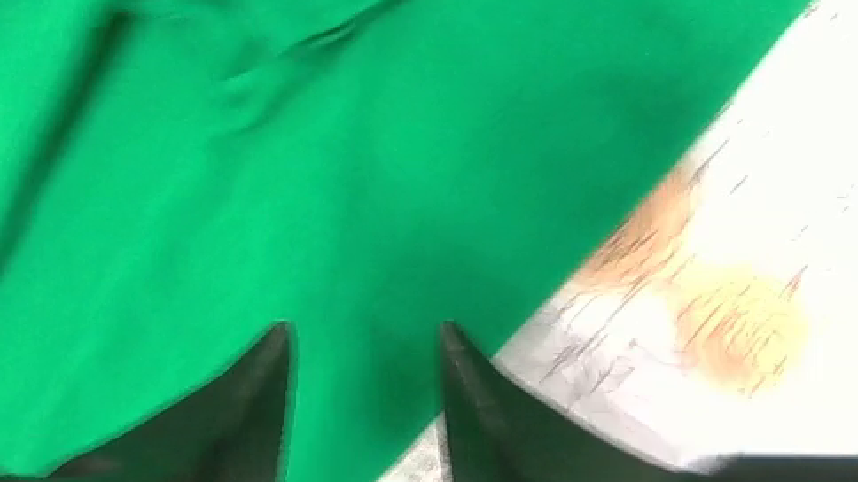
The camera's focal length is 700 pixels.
how far is the green cloth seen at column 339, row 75 away from the gripper tips
Report lengths in centimetres. Leave out the unit. 7.1
